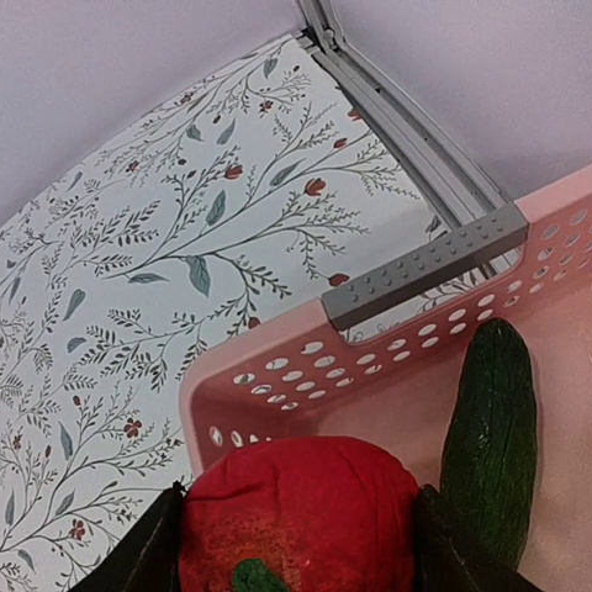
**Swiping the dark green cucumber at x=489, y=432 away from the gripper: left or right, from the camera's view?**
right

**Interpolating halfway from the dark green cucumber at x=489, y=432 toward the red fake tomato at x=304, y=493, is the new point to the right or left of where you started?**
left

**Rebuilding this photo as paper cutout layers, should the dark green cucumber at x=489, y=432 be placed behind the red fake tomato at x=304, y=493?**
yes

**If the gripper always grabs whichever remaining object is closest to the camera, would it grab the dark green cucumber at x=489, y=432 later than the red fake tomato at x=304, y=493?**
yes

